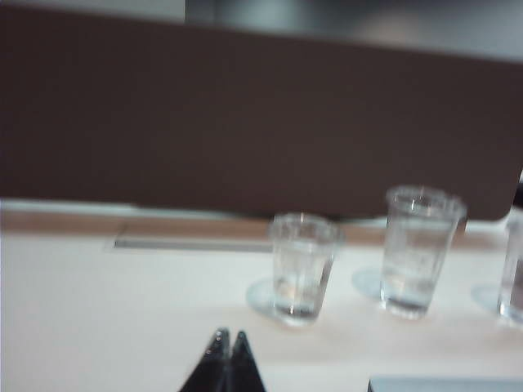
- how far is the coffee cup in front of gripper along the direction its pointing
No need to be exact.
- 11 in in the pointing direction.
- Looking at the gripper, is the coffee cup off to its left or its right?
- That's right.
